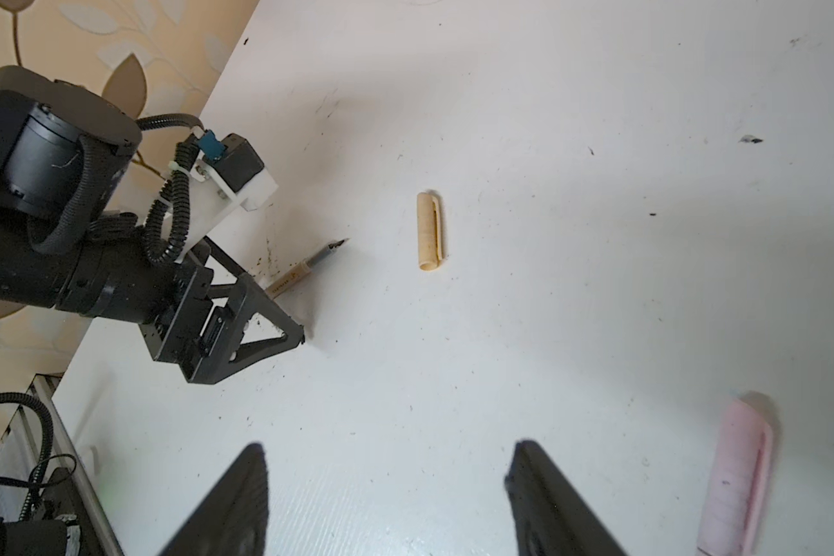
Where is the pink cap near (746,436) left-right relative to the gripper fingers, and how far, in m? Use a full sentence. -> The lateral move that lines the hand up with the pink cap near (746,436) is 0.154 metres right.
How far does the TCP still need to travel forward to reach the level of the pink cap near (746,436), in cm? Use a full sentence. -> The remaining forward travel before the fingers are even with the pink cap near (746,436) is 6.4 centimetres.
